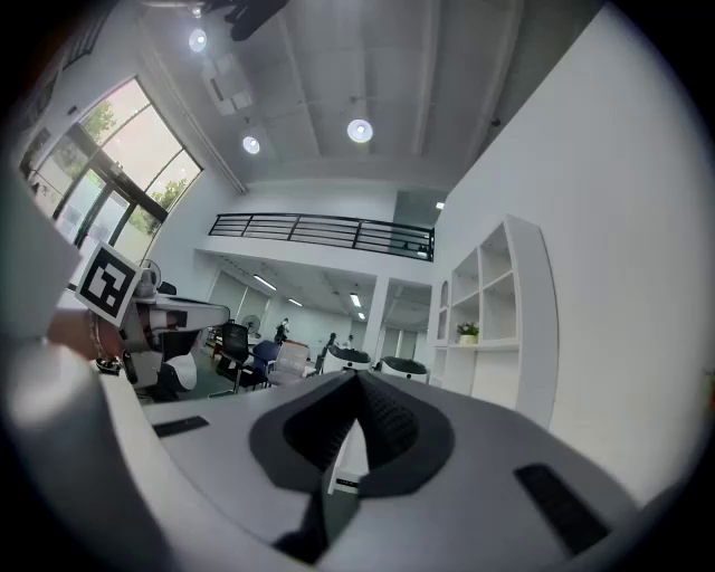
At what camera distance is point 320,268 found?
317.2 centimetres

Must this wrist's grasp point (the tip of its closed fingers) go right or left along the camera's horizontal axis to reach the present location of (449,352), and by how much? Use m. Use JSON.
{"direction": "right", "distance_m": 0.673}

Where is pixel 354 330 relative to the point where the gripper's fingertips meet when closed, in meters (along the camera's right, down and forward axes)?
(-0.200, 1.656, 6.451)

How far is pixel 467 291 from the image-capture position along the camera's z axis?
49.98 inches

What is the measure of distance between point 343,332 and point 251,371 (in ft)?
15.933

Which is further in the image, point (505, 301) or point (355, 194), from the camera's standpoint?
point (355, 194)

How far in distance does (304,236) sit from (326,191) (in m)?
1.704

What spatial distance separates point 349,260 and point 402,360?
1.953 meters

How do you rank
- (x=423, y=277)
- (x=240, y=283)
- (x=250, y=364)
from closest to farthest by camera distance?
(x=250, y=364) → (x=423, y=277) → (x=240, y=283)

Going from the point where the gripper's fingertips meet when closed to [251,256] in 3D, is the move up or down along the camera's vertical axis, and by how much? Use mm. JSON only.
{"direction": "up", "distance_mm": 744}

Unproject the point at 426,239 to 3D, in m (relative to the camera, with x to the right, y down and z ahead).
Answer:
(1.401, -1.007, 3.352)

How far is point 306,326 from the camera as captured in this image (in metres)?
6.671

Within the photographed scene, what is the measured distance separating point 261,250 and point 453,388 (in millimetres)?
3988

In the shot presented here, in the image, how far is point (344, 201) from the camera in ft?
13.505

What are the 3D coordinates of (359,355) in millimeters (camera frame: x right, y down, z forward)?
(-9, 783, 1837)

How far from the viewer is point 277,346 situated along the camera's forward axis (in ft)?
8.118

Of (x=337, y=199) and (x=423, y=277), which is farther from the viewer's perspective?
(x=337, y=199)

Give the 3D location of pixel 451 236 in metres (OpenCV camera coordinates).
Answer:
(1.324, -0.734, 2.195)

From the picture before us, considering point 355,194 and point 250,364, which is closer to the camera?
point 250,364

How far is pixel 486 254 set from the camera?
917 millimetres

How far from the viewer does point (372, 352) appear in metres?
2.511

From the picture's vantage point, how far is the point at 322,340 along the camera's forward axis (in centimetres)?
647.1

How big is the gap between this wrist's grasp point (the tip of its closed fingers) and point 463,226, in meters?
2.283

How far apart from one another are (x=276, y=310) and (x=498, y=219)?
7700mm

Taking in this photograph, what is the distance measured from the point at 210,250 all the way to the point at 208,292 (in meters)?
1.619

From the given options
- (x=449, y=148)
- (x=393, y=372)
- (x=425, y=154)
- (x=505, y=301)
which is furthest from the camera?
(x=425, y=154)

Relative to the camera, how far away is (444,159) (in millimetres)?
3745
